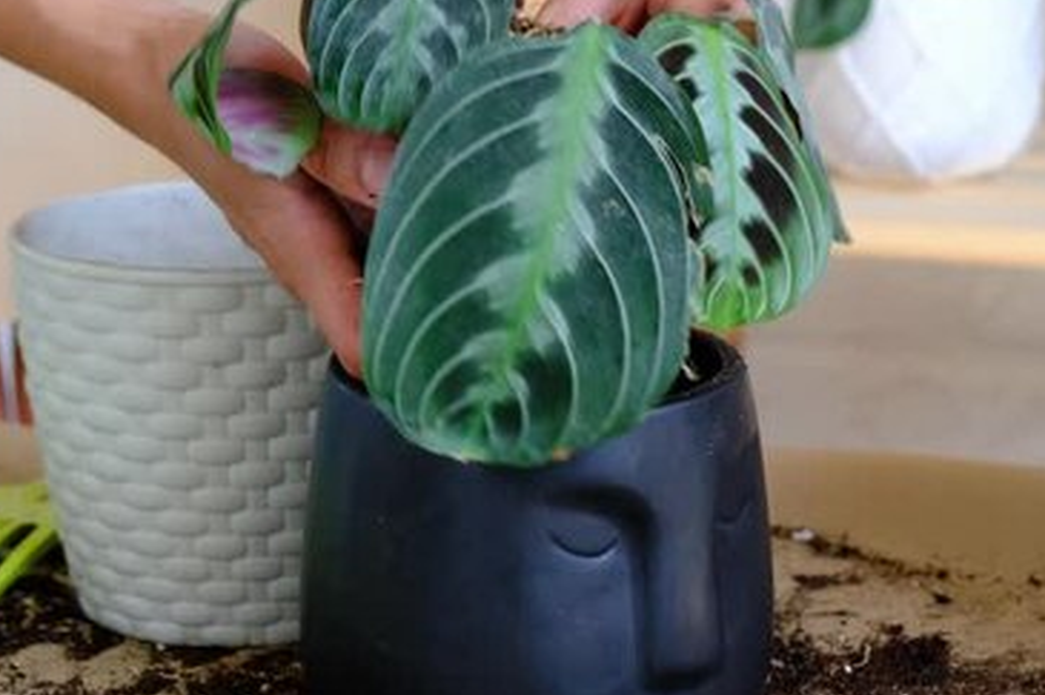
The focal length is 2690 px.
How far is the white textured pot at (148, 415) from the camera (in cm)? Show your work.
Endpoints: (151, 182), (227, 645)
Physical size ≈ 15.9 cm
Size in pixels = √((227 − 151)² + (645 − 182)²) = 469 px
Distance = focal length × physical size ÷ size in pixels = 2690 × 15.9 ÷ 469 = 91.2 cm
